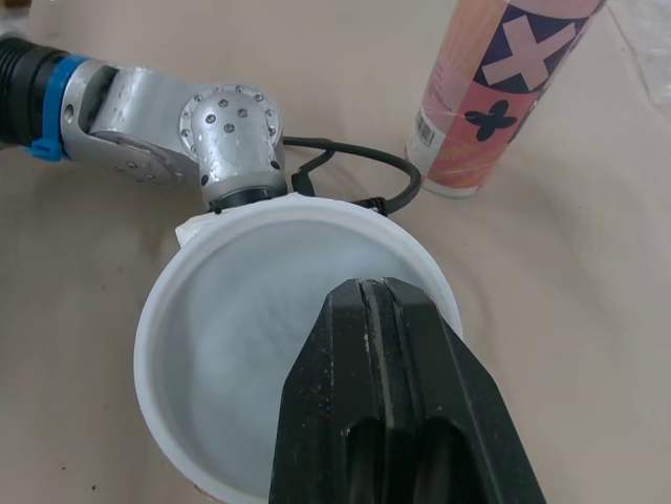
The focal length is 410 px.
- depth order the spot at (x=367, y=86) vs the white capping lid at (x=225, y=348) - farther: The spot at (x=367, y=86).
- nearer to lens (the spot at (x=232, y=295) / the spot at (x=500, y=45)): The spot at (x=232, y=295).
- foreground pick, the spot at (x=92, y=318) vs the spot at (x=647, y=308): The spot at (x=92, y=318).
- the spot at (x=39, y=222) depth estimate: 9.8 inches.
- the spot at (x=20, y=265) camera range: 9.2 inches.
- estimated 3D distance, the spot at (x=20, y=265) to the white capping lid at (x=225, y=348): 8.0 inches.
